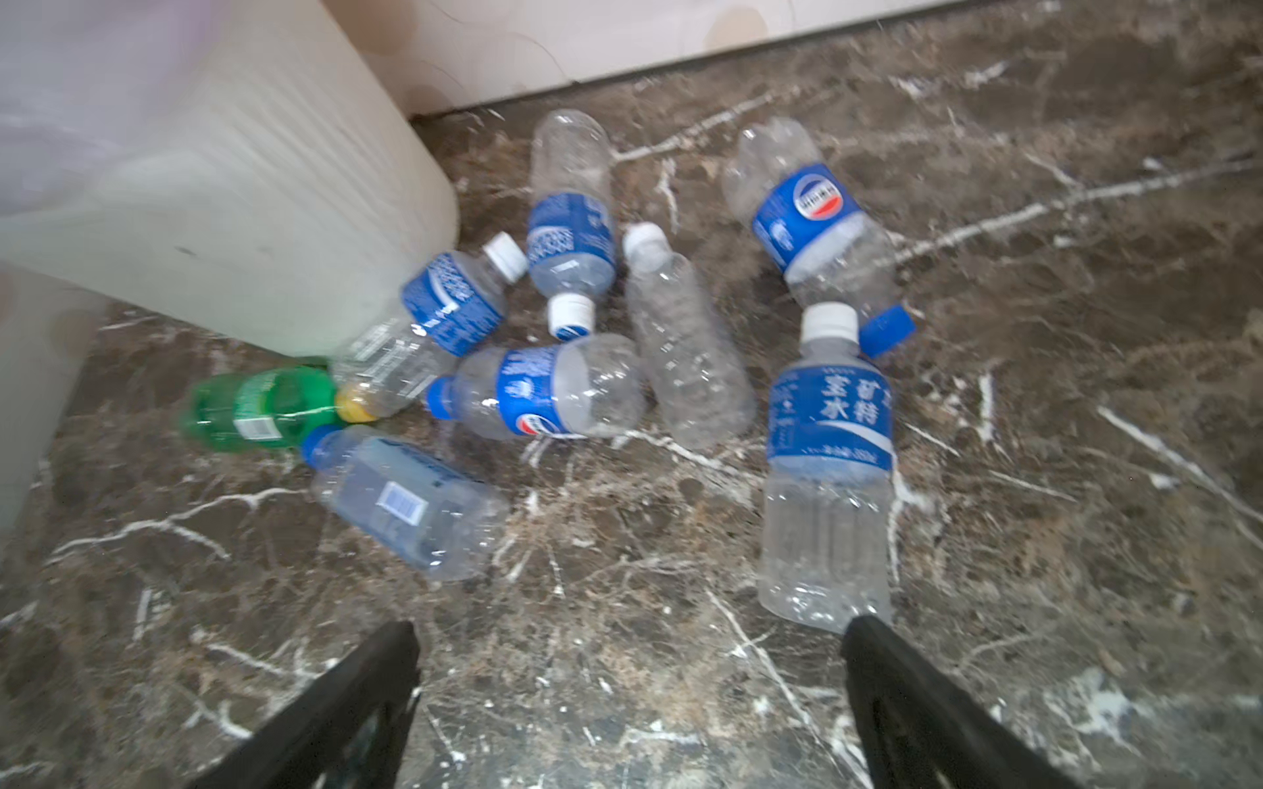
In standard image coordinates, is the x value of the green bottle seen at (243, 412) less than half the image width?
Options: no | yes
yes
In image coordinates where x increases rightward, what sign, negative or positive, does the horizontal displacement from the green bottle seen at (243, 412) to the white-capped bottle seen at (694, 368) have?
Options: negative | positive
positive
